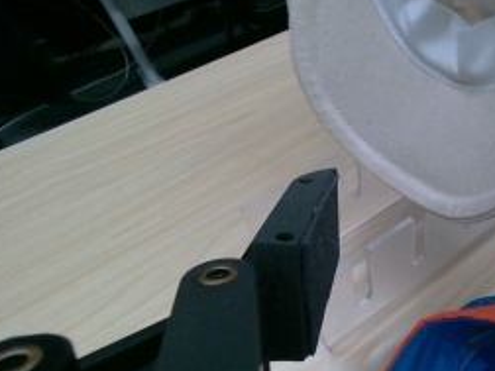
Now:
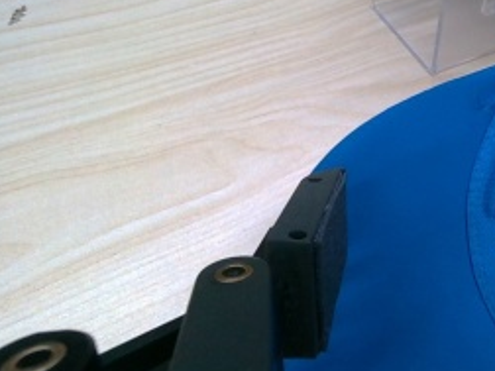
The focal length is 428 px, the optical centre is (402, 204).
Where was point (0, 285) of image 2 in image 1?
out of view
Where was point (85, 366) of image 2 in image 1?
on the gripper
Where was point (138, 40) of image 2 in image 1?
hidden
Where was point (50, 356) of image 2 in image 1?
on the gripper
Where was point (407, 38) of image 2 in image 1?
hidden
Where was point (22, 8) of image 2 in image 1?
out of view
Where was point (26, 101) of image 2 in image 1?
out of view
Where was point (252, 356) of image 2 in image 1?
on the gripper
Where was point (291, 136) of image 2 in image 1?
out of view
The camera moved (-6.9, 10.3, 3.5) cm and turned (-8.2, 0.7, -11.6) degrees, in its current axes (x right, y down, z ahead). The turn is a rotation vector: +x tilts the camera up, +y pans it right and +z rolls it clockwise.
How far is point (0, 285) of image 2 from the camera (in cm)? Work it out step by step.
In image 1: out of view, so can't triangulate
Depth ~ 14.6 cm
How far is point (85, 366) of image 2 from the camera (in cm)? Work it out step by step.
In image 1: it moves with the camera, so can't triangulate
Depth ~ 5.5 cm
